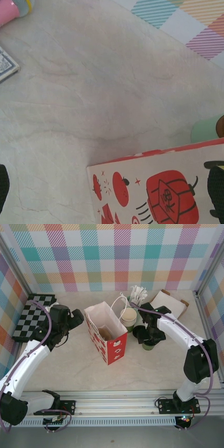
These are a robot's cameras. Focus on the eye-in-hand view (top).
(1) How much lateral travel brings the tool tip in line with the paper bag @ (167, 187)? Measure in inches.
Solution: 1.9 inches to the right
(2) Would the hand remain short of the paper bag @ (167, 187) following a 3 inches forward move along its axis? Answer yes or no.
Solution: no
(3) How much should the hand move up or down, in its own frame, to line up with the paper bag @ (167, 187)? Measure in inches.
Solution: 2.5 inches down
